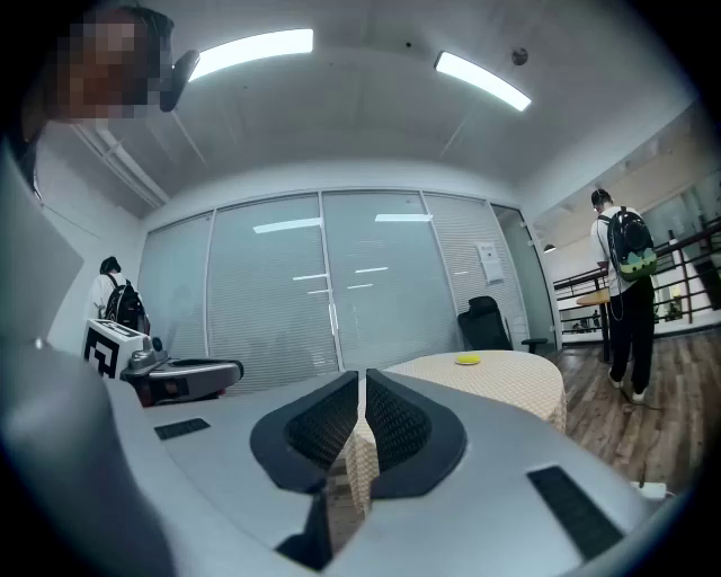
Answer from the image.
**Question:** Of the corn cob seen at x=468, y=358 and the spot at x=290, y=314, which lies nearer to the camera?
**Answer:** The corn cob seen at x=468, y=358

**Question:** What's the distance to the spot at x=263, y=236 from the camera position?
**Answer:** Roughly 1.35 m

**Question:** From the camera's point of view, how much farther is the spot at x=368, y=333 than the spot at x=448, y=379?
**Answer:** Roughly 0.59 m

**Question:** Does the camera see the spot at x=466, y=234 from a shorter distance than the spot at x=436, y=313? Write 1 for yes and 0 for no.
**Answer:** 0

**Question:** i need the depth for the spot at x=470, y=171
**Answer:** Roughly 1.99 m

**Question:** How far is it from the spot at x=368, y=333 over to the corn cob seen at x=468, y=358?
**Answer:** Roughly 0.72 m

